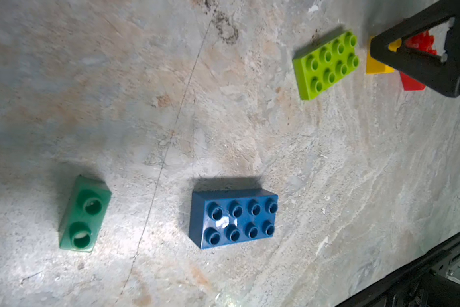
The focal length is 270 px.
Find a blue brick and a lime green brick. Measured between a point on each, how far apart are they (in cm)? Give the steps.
Blue brick: pixel (232, 216), depth ≈ 17.8 cm
Lime green brick: pixel (330, 61), depth ≈ 21.0 cm
Gap across the image ≈ 13.3 cm
Depth gap = 21.0 - 17.8 = 3.2 cm
Total distance = √(gap across the image² + depth gap²) = √(13.3² + 3.2²) = 13.7 cm
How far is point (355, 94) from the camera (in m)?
0.255
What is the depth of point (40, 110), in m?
0.130
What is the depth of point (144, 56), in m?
0.150
